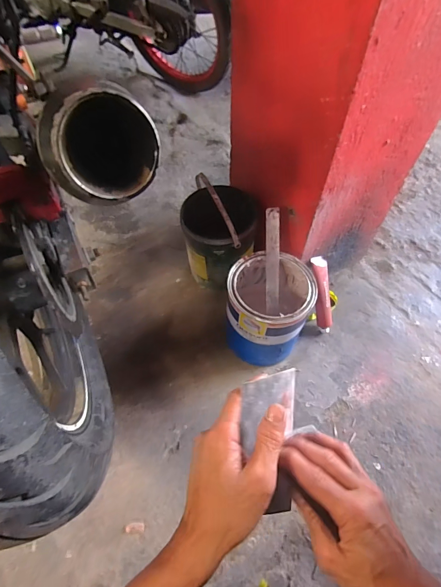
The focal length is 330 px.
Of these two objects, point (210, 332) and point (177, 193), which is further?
point (177, 193)

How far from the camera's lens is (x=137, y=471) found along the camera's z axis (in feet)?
2.042

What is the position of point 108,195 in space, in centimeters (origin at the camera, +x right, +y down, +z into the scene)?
(-9.5, -8.3, 27.6)

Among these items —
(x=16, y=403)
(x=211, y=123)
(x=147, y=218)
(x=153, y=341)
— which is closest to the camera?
(x=16, y=403)

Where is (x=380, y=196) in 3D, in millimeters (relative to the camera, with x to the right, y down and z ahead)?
(343, -207, 697)

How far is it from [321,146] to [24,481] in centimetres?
54.4

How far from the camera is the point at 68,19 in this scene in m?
1.470

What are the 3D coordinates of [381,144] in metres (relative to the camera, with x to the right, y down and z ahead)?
(0.270, -0.251, 0.545)

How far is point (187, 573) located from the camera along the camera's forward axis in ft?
0.794

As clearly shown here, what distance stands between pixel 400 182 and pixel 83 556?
3.016 ft

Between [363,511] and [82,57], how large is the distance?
6.883 feet

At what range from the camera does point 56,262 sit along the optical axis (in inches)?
17.49

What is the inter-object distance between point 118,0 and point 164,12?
18.4 cm

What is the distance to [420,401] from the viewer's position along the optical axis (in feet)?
2.273

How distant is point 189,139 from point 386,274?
0.852 meters

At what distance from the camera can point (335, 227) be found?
68.5 cm

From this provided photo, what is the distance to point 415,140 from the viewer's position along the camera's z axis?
0.596 metres

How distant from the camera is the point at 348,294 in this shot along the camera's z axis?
85.7 cm

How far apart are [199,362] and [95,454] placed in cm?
40.4

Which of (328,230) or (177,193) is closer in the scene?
(328,230)

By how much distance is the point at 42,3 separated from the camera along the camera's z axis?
1.424m

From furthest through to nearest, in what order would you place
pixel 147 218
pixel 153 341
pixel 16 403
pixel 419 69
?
1. pixel 147 218
2. pixel 153 341
3. pixel 419 69
4. pixel 16 403

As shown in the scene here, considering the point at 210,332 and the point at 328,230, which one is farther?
the point at 210,332
